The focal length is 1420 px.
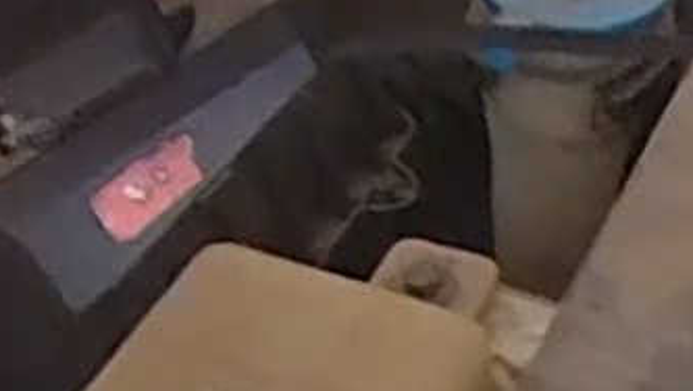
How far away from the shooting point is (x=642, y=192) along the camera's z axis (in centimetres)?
33.7

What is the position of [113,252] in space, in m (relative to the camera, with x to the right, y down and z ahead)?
(-0.044, 0.011, 0.269)

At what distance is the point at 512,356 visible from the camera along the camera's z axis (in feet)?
1.223

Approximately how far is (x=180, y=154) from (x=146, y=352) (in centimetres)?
8.2

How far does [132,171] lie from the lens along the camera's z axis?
26.6cm

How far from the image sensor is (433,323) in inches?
13.42

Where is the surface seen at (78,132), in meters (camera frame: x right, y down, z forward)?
(-0.050, -0.012, 0.264)

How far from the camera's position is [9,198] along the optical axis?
0.857 ft

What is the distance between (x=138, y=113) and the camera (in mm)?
266

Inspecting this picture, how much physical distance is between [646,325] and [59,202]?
12.9cm

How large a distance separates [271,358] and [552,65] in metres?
0.127

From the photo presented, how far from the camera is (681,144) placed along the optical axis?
34.7 centimetres

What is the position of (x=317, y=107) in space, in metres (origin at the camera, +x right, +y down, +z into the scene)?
(-0.012, -0.037, 0.586)

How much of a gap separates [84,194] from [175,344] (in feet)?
0.268

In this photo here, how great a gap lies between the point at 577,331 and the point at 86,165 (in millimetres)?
115

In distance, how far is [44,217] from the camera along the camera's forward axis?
26.4 cm

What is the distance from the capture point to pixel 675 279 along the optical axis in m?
0.317
